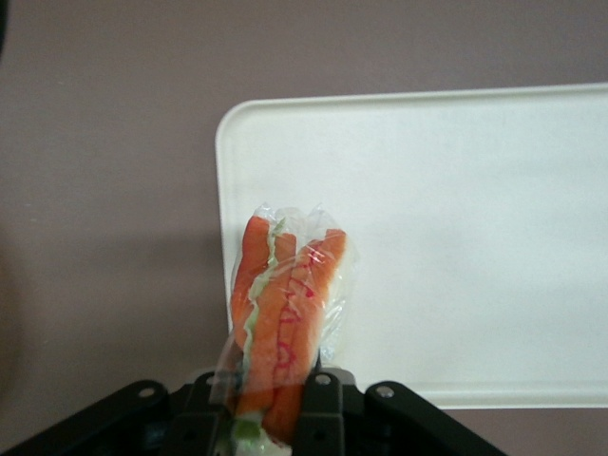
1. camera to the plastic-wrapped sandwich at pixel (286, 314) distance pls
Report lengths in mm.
137 mm.
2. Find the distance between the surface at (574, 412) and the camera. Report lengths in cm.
32.7 cm.
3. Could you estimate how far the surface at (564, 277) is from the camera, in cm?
31.1 cm.
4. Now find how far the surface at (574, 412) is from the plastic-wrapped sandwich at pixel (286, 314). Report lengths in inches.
13.2 in.
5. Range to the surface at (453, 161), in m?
0.303 m.
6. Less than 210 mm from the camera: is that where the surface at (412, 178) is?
No.
